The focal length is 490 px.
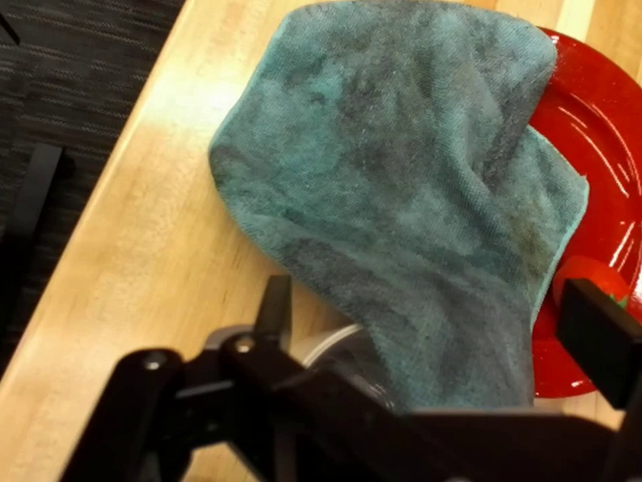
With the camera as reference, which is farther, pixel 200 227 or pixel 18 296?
pixel 18 296

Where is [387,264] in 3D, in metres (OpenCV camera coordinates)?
(0.034, 0.012, 0.251)

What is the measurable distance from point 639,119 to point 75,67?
4.357 ft

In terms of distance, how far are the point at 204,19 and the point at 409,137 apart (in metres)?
0.160

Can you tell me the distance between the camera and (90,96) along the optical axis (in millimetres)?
1289

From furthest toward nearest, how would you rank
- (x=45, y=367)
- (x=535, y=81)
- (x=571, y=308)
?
(x=535, y=81), (x=45, y=367), (x=571, y=308)

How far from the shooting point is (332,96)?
32.4 centimetres

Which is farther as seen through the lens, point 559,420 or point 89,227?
point 89,227

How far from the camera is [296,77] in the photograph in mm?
328

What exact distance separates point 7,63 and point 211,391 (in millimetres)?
1459

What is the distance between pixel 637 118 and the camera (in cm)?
35.5

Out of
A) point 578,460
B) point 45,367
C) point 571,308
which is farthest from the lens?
point 45,367

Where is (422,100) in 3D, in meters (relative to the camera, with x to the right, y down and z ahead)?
(0.066, -0.091, 0.313)

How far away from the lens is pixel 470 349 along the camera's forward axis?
0.186 m

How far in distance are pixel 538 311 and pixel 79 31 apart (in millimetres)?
1384

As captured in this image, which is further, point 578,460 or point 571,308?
point 571,308

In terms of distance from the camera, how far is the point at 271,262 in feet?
1.033

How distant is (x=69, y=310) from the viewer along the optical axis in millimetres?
291

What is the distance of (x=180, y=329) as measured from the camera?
0.982 feet

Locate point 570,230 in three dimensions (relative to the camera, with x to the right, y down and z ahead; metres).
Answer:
(0.177, -0.007, 0.342)

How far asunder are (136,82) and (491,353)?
4.383ft

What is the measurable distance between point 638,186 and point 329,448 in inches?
14.29

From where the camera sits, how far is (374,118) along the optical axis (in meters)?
0.314
